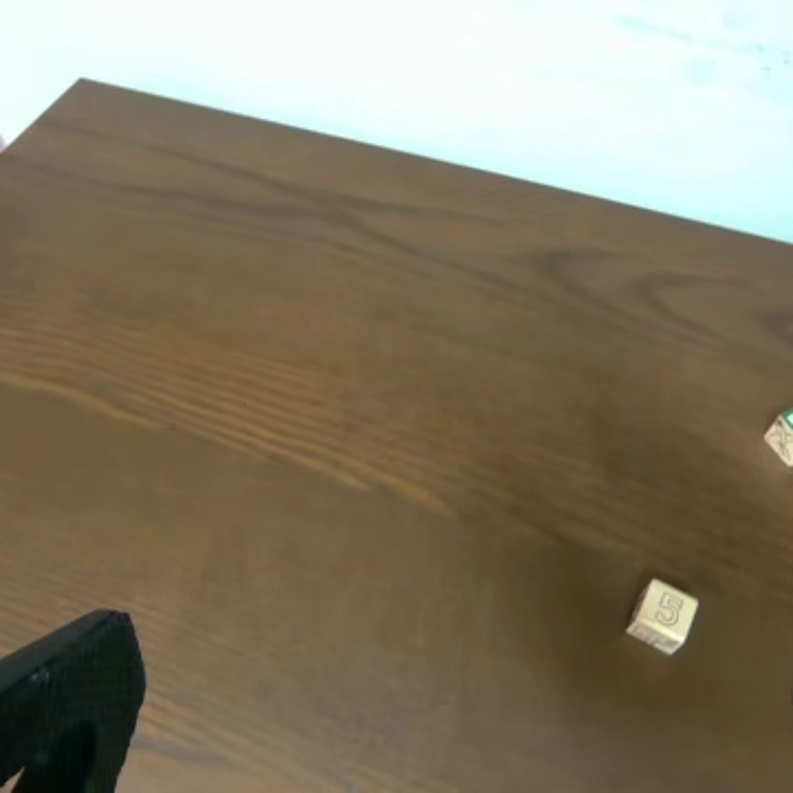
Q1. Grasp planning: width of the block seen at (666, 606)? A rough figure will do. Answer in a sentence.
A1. The span of the block seen at (666, 606) from edge to edge is 3 centimeters.

